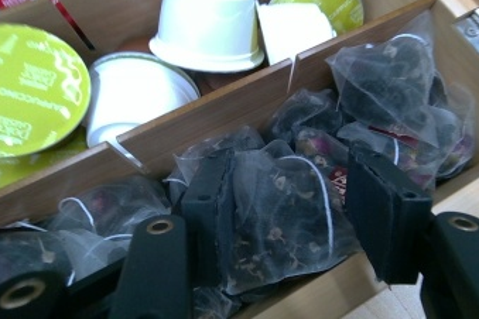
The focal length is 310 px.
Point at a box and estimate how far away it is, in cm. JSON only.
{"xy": [112, 6], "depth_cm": 13.3}
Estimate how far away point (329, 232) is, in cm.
9.5
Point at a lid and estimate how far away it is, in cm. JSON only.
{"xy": [27, 81], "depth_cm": 11.2}
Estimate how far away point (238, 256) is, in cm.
8.8
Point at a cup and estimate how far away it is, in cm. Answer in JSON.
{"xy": [204, 40], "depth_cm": 12.5}
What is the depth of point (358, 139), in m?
0.124
